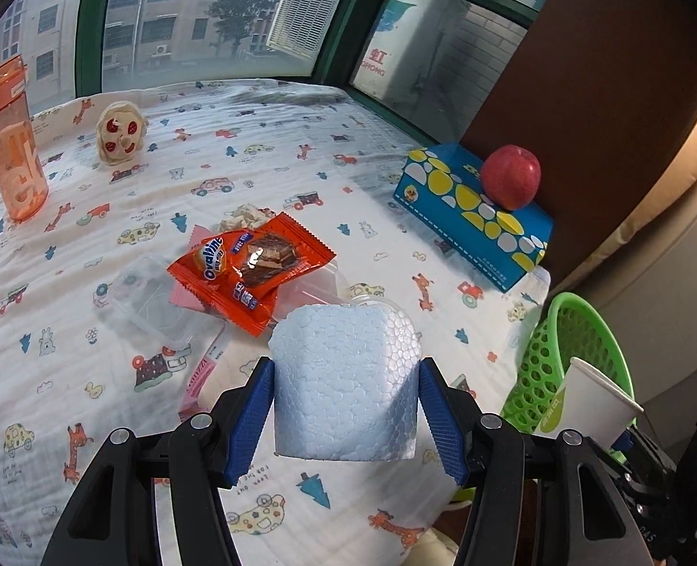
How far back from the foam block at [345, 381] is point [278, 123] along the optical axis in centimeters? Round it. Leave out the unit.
37
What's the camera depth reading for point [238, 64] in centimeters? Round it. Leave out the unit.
52
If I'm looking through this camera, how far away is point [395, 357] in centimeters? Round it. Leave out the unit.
11
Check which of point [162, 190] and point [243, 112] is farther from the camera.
point [243, 112]
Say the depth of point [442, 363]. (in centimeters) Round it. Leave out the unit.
28
